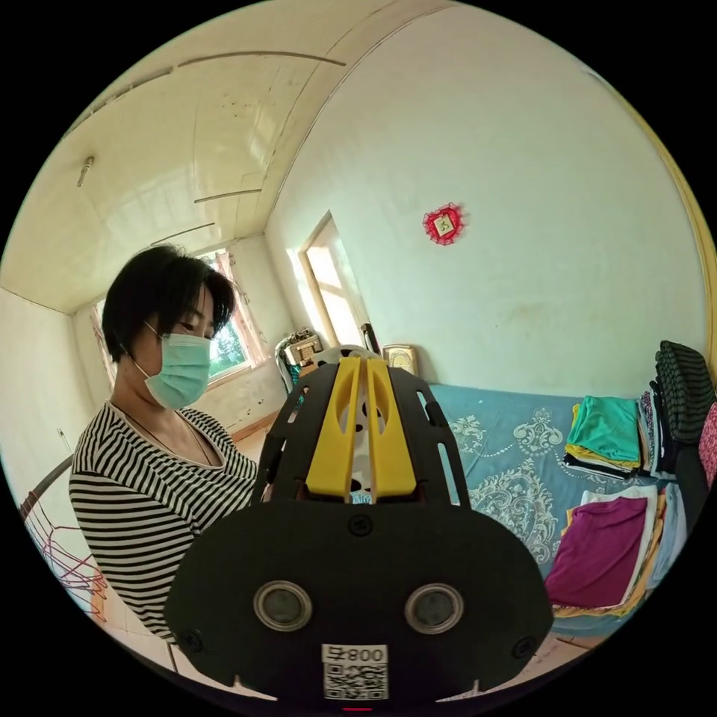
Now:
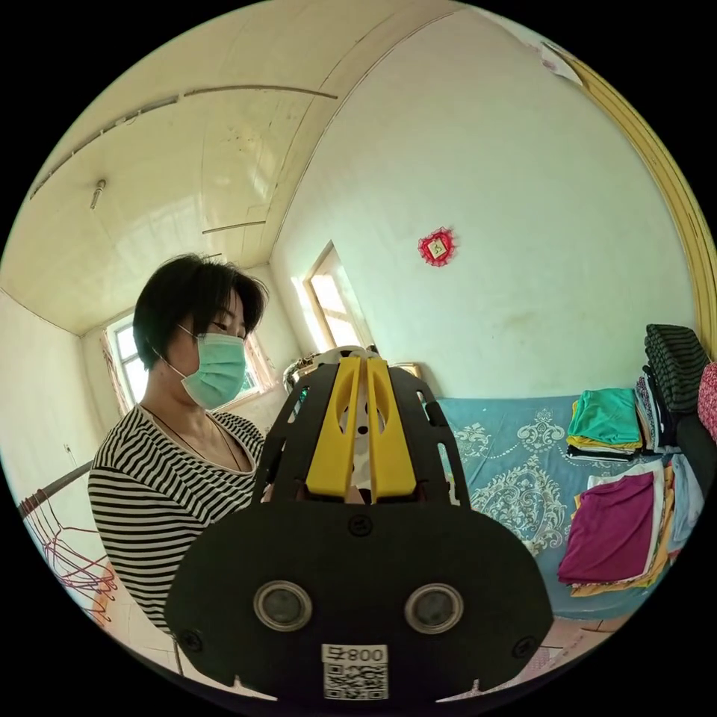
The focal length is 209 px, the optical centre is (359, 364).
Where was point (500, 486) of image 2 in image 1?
[492, 489]
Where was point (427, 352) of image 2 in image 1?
[425, 335]
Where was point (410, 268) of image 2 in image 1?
[413, 244]
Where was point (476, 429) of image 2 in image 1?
[470, 422]
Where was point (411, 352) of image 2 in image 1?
[408, 333]
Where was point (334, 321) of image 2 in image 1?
[329, 296]
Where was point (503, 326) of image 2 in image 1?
[508, 314]
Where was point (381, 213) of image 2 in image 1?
[386, 184]
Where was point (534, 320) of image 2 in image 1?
[542, 312]
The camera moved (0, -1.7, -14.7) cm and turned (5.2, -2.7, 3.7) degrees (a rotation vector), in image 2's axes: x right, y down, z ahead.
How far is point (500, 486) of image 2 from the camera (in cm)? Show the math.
Match in image 1: (492, 489)
Lens distortion: too large to triangulate
Depth ≈ 86.7 cm
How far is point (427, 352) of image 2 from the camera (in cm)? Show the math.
Match in image 1: (425, 335)
Lens distortion: small
With the camera's turn undone = (425, 335) rotated by (-5.2, 2.7, -3.7) degrees = (434, 349)
Disparity in x = 434 - 427 = 7 px, too small to triangulate
Depth ≈ 223.5 cm
